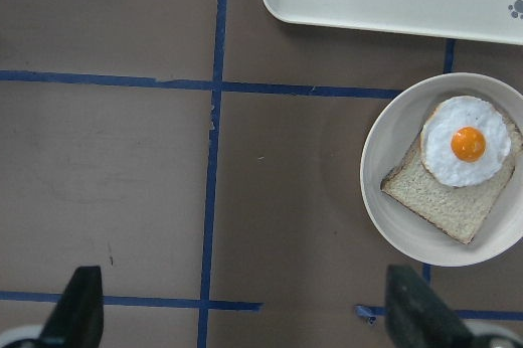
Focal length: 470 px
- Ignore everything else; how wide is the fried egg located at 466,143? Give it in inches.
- Around 3.5 inches
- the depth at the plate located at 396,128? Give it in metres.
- Around 0.487 metres
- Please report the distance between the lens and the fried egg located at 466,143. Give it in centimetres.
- Around 46.2 centimetres
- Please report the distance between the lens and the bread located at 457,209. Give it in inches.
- Around 18.9 inches
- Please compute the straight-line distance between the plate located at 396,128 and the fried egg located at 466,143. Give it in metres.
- Around 0.065 metres
